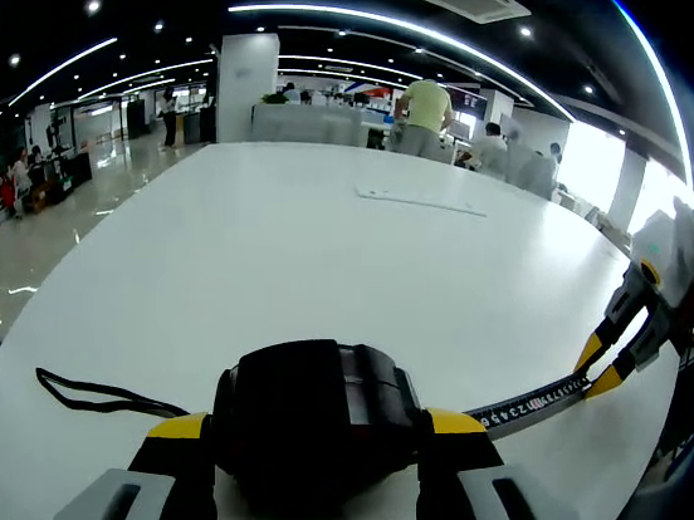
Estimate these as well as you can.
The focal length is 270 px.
Find the distance between the blade at 526,407 and the camera.
A. 3.6 cm
B. 7.3 cm
C. 1.8 cm
D. 14.5 cm
Answer: D. 14.5 cm
Guess how far the spot at 303,261 is from the lens.
A. 44.2 cm
B. 71.2 cm
C. 27.4 cm
D. 17.0 cm
Answer: C. 27.4 cm
Need to know if the black tape measure case at 313,416 is further from the camera than the spot at 508,297.
A. No
B. Yes
Answer: A. No
From this vantage point, how far off is the spot at 454,225?
A. 26.2 cm
B. 44.1 cm
C. 124.6 cm
D. 74.1 cm
Answer: B. 44.1 cm
